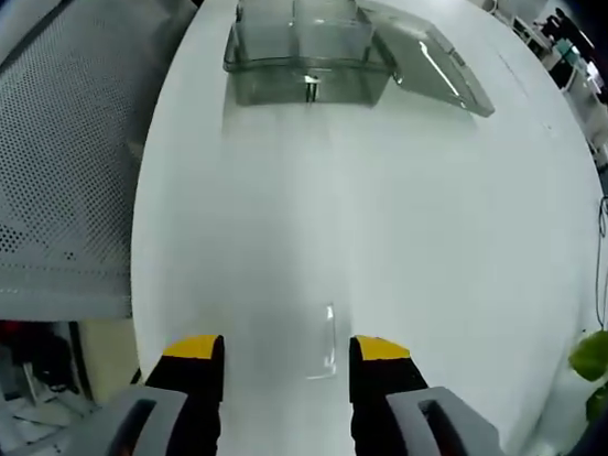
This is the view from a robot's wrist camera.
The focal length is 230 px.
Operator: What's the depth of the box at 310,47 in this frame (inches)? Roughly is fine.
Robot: Approx. 7 inches
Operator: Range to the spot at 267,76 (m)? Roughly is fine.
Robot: Approx. 0.13 meters
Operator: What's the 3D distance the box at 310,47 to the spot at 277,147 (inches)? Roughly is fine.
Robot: Approx. 5 inches
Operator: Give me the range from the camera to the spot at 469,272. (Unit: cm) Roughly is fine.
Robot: Approx. 14 centimeters
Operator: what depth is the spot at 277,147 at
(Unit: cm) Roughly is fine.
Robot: Approx. 15 centimeters
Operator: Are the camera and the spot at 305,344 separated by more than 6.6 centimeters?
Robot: Yes
